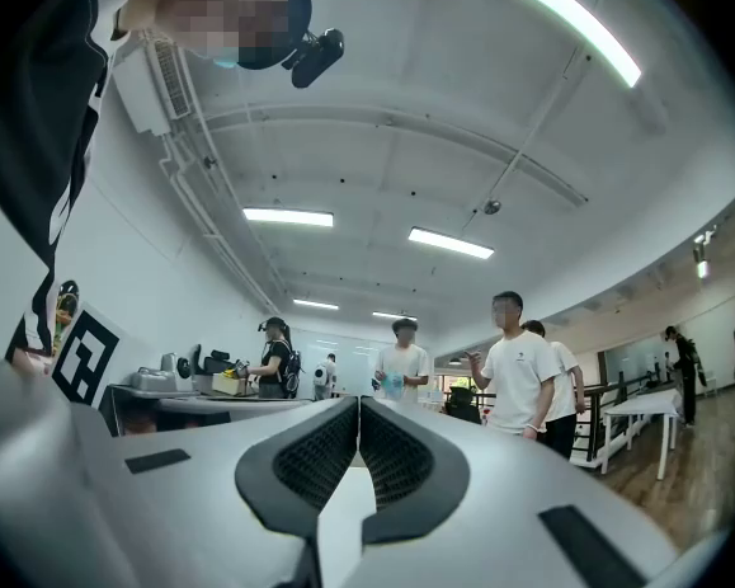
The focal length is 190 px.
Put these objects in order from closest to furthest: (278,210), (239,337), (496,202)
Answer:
(496,202)
(278,210)
(239,337)

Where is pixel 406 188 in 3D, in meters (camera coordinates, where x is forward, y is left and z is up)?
(2.594, -0.583, 1.550)

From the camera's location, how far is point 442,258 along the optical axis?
388.7 centimetres

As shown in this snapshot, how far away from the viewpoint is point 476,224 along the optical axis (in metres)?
2.889

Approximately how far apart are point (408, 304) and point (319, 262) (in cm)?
303.8

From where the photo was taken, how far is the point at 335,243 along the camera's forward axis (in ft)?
12.792

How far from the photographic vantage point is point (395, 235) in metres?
3.523

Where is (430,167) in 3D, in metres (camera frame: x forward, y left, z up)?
(2.217, -0.846, 1.682)

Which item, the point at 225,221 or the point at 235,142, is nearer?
the point at 235,142

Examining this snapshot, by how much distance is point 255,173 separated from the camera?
2.443m

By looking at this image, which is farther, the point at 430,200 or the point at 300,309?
the point at 300,309

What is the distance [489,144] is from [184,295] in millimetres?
4850

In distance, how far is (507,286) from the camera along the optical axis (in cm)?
336.6

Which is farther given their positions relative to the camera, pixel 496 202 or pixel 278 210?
pixel 278 210

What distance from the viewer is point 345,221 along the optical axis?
10.934 feet

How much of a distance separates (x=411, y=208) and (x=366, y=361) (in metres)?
4.422

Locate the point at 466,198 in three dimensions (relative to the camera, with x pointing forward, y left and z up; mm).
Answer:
(2552, -1495, 1439)

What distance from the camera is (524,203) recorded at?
2287mm

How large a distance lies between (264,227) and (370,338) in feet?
13.861

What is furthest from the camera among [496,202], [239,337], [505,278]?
[239,337]

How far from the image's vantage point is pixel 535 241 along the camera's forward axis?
8.904ft

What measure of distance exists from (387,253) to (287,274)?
119.95 inches

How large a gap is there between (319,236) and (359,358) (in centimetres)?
372.2
